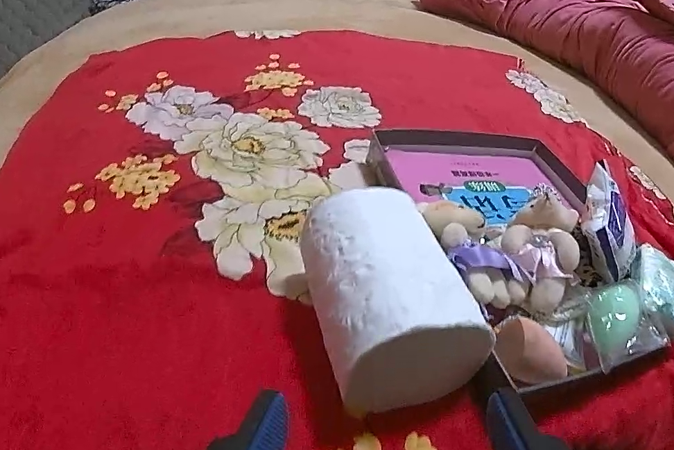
Suppose we store range-from-camera for the roll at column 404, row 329 and the teddy bear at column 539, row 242. Which gets the minimum of the two ranges, the roll or the teddy bear?
the roll

If the two objects were actually the same size, which would look smaller in the image, the roll or the teddy bear?
the teddy bear

Say someone nudges the teddy bear straight away from the middle of the picture. Would it slide right or left?
right

Turning the image 90 degrees counterclockwise, in which half would the teddy bear land, bottom or top?
top

